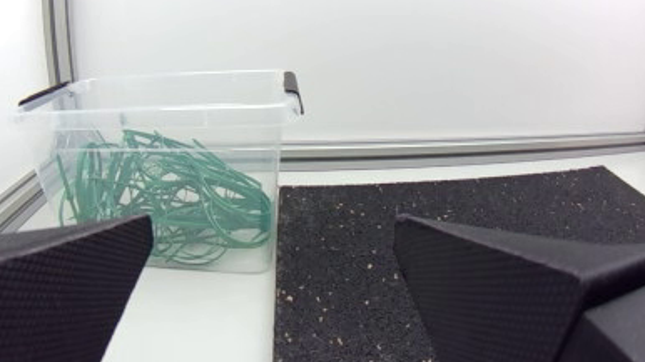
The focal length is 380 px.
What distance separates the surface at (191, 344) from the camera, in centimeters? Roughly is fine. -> 28
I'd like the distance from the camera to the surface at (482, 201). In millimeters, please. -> 488
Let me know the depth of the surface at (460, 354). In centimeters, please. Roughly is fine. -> 8
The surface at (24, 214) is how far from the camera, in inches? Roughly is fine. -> 16
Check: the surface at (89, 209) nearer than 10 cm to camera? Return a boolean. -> False
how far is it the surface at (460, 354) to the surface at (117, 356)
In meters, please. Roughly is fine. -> 0.28
